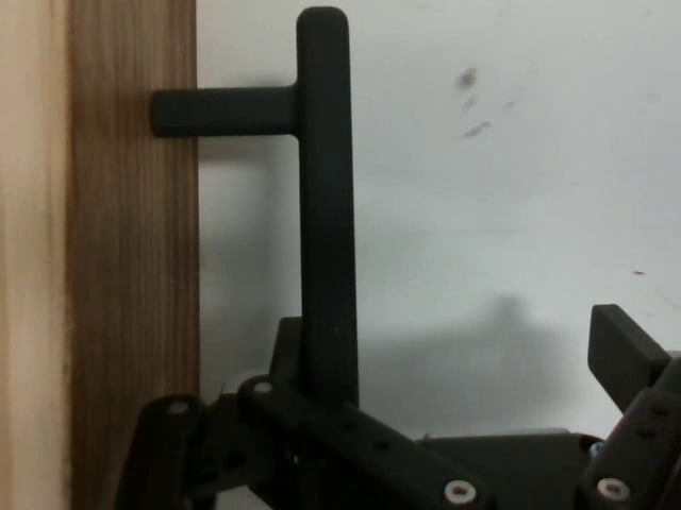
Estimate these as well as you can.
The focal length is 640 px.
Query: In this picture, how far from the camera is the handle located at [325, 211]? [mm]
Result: The range from the camera to the handle located at [325, 211] is 159 millimetres.
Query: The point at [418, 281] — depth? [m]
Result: In this image, the depth of the point at [418, 281] is roughly 0.234 metres.
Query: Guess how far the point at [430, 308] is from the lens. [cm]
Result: The range from the camera to the point at [430, 308] is 23.3 centimetres.
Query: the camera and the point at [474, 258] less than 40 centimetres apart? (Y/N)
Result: Y
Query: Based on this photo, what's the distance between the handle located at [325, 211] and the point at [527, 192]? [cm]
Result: The distance of the handle located at [325, 211] from the point at [527, 192] is about 10.5 centimetres.
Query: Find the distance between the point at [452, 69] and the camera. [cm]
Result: Measured from the camera, the point at [452, 69] is 24.1 centimetres away.
